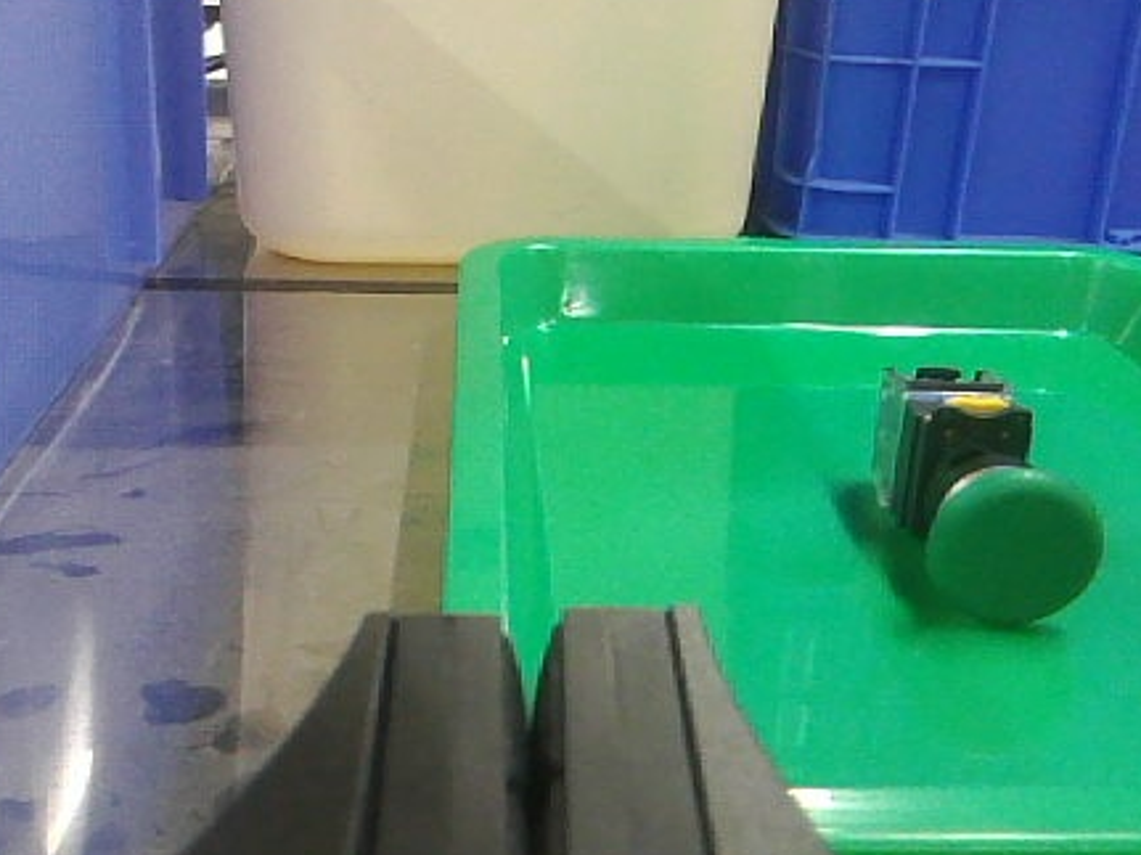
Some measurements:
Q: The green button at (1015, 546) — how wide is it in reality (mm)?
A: 37 mm
